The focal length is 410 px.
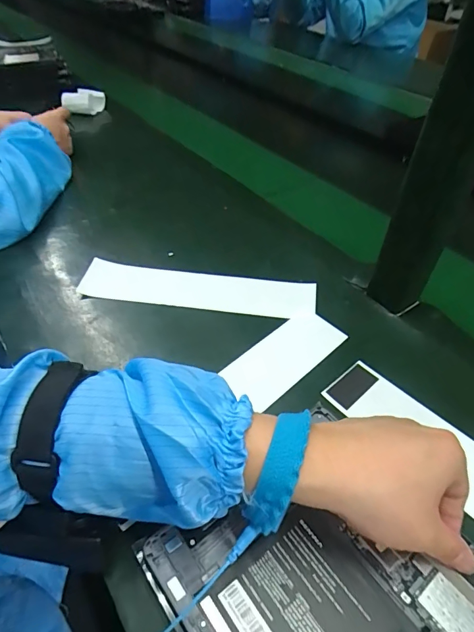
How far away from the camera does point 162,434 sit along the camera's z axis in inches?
8.36

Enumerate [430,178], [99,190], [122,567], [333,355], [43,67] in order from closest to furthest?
1. [122,567]
2. [430,178]
3. [333,355]
4. [99,190]
5. [43,67]

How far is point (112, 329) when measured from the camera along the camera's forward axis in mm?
430

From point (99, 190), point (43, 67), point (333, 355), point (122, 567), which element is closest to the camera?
point (122, 567)

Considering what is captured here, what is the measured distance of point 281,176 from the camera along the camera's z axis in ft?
2.192

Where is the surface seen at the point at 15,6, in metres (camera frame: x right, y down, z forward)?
(-0.987, -1.377, 1.831)

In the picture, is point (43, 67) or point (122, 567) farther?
point (43, 67)

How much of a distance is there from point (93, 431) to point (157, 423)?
1.67 inches

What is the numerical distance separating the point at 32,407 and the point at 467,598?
0.281 metres

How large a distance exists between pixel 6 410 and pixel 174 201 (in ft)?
1.460

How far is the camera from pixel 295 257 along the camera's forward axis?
0.501m

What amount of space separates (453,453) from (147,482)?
0.176m

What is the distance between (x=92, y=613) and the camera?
41.8 centimetres

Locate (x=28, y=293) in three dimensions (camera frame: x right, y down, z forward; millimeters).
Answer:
(-240, -25, 473)

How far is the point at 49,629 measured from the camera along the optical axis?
33.1 cm

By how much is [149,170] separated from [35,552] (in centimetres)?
57.1

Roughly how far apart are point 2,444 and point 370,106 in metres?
1.452

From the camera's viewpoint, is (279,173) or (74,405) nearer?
(74,405)

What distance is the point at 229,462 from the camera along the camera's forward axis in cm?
21.8

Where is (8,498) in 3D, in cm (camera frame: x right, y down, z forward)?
(-13.2, 10.6, 23.8)

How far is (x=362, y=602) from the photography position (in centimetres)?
24.4

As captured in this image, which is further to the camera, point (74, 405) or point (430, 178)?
point (430, 178)

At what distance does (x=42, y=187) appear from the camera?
60.7 cm
